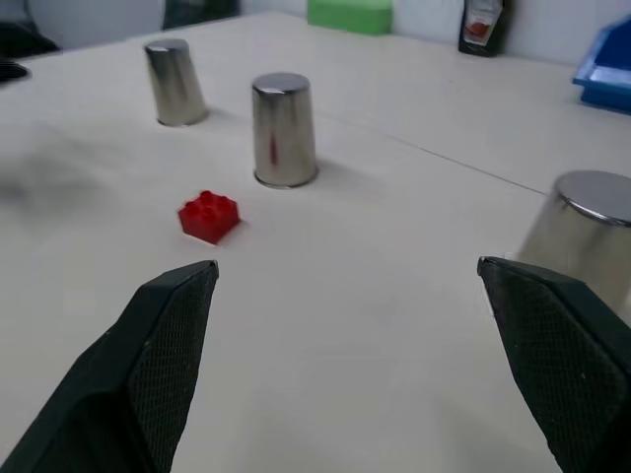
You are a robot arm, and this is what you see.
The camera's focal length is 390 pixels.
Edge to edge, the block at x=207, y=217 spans 3.6 centimeters.
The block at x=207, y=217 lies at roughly 25.8 centimeters from the camera.
